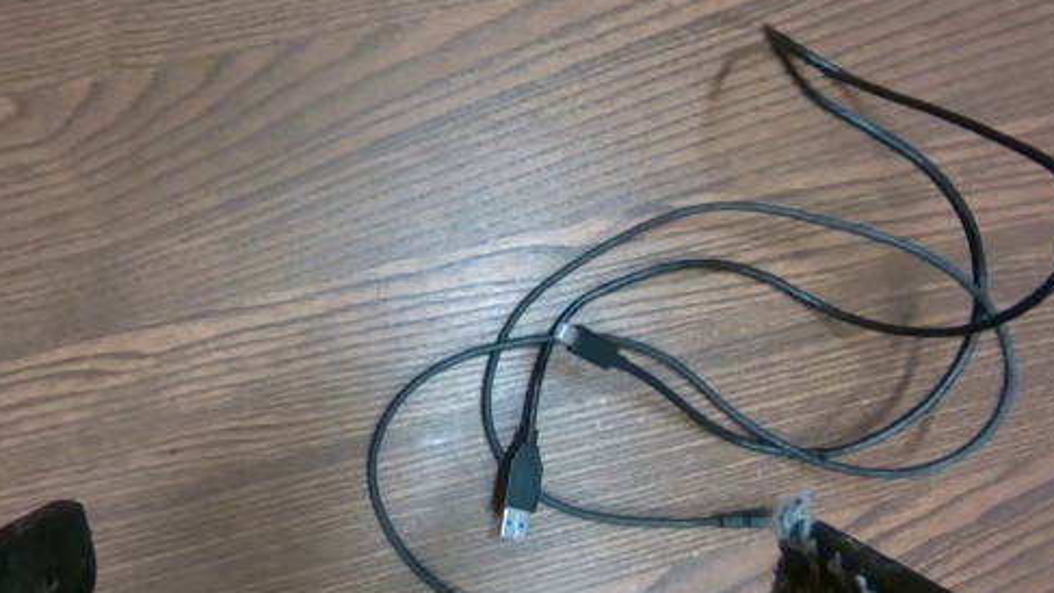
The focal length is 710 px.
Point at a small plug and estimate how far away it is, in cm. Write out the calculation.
Location: (522, 468)
Endpoints: (516, 540), (528, 444)
Size in the image = √((528 - 516)² + (540 - 444)²) = 97 px
Physical size ≈ 4.2 cm
Distance = focal length × physical size / size in the image = 710 × 4.2 / 97 = 30.7 cm
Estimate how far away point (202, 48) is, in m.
0.34
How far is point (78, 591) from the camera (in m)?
0.09
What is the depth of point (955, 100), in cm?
36.6
